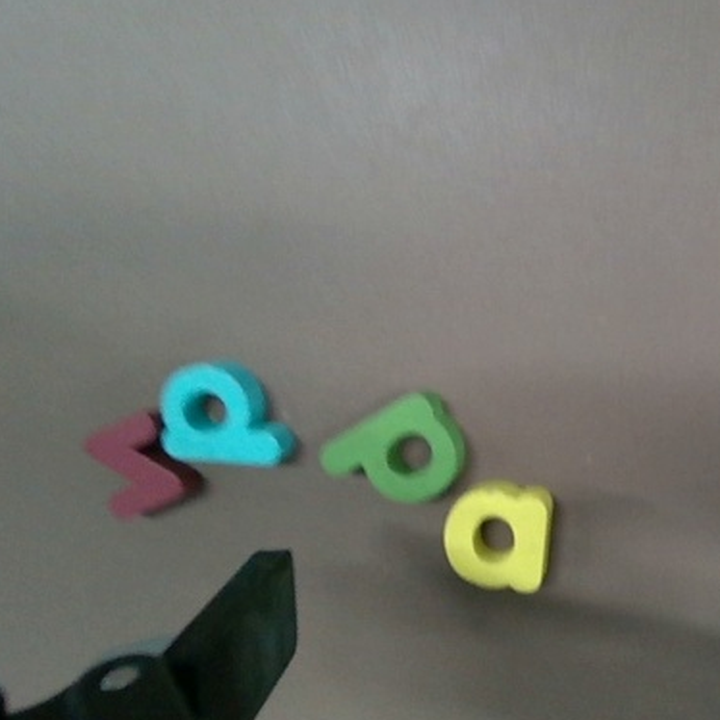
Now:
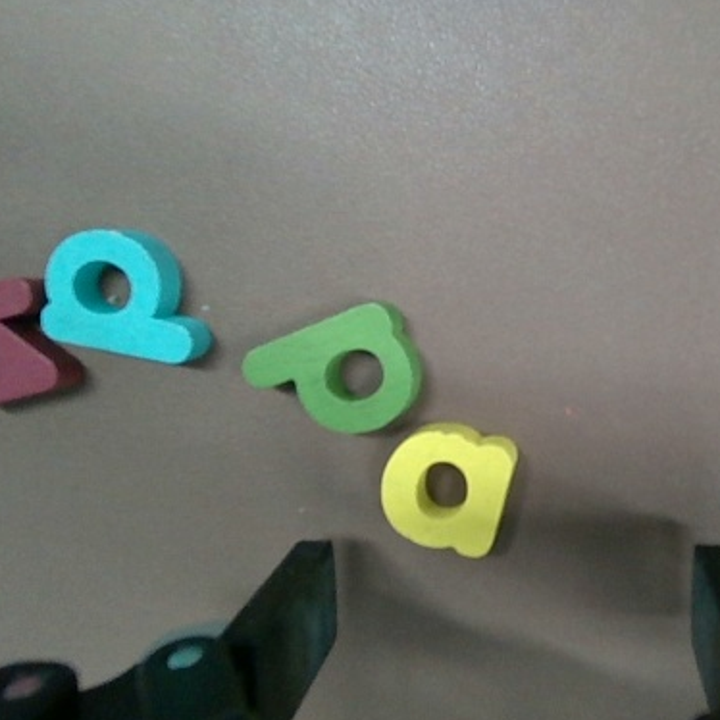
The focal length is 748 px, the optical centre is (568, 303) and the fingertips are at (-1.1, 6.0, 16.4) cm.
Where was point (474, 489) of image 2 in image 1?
[519, 536]
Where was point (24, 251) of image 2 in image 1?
[142, 390]
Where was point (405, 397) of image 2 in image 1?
[452, 466]
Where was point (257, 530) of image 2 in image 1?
[353, 592]
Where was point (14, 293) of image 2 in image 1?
[140, 424]
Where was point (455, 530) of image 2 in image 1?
[509, 572]
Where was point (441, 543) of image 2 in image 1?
[501, 584]
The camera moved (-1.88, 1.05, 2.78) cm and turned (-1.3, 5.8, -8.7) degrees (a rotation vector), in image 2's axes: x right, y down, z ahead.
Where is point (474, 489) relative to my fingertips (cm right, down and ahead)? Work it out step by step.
Match in image 1: (519, 536)
Lens distortion: small
Corrected for the turn = (519, 536) rotated by (1.3, -5.8, 8.7) degrees = (409, 505)
Shift in x = 409 - 474 = -65 px
Pixels from centre = 409 - 568 = -159 px
Depth = (focal length × move right - pixels from centre × move ahead) / shift = (748 × (-1.88) - (-159) × 2.78) / (-65) = (-1406.24 - (-442.02)) / (-65) = -964.22 / (-65) = 14.8 cm
Right of the camera = (x - centre x) × depth / focal length = (474 - 568) × 14.8 / 748 = -1.9 cm
Down from the camera = (y - centre y) × depth / focal length = (489 - 303) × 14.8 / 748 = 3.7 cm
From the fingertips = (right, down, depth) - fingertips = (-1.9, 3.7, 14.8) - (-1.1, 6.0, 16.4) = (-0.8, -2.3, -1.6) cm
Would closing now pinch that exact spot? no
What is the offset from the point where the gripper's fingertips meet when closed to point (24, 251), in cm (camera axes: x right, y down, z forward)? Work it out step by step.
Match in image 1: (142, 390)
Lens distortion: small
Corrected for the turn = (142, 390) rotated by (1.3, -5.8, 8.7) degrees = (28, 303)
Shift in y = 303 - 251 = 52 px
Pixels from centre = 303 - 303 = 0 px
Depth = (focal length × move down - pixels from centre × move ahead) / shift = (748 × 1.05 - 0 × 2.78) / 52 = (785.4 - 0) / 52 = 785.4 / 52 = 15.1 cm
Right of the camera ≈ -11.2 cm
Down from the camera ≈ -1.1 cm
From the fingertips = (right, down, depth) - fingertips = (-11.2, -1.1, 15.1) - (-1.1, 6.0, 16.4) = (-10.1, -7.1, -1.3) cm
Would closing now pinch that exact spot? no
